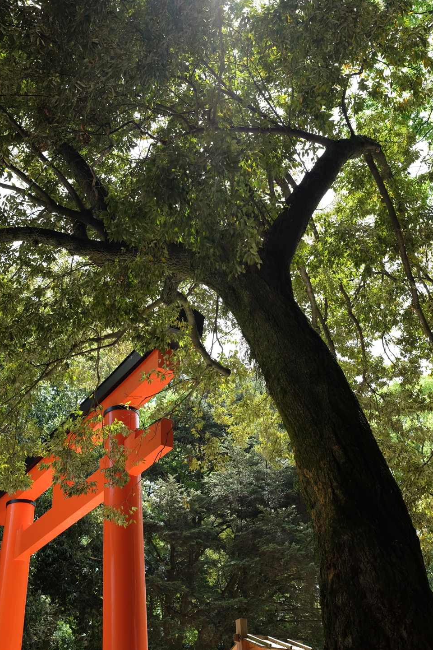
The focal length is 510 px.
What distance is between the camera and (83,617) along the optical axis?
10802 millimetres

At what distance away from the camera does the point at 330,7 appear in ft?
10.5

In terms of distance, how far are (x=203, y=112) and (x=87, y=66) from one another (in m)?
0.81

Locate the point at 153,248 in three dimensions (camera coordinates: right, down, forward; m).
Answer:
(-0.50, -0.60, 4.07)

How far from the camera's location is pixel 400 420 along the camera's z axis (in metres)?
6.81

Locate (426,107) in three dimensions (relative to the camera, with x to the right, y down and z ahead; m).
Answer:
(2.60, -2.69, 6.34)

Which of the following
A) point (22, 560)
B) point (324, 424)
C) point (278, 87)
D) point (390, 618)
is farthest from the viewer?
point (22, 560)

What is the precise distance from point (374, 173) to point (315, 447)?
8.87ft

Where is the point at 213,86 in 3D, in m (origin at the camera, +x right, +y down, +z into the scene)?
(-0.03, -2.00, 4.32)

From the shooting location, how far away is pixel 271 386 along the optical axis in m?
3.27

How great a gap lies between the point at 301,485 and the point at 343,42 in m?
2.79

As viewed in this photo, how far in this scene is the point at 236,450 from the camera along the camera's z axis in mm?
13799

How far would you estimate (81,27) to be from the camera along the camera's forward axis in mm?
3283

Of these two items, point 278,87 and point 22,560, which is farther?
point 22,560

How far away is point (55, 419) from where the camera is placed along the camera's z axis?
38.4ft

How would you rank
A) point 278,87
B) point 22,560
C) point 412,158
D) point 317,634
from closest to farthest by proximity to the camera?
1. point 278,87
2. point 412,158
3. point 22,560
4. point 317,634

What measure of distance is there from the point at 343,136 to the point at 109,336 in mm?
3342

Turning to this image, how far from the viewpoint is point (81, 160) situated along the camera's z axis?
4.88m

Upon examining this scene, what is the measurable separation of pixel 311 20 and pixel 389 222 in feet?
8.55

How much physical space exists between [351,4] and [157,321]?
9.99 ft

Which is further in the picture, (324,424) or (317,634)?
(317,634)

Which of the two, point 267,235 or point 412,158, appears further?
point 412,158

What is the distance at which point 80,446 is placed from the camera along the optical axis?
502 centimetres
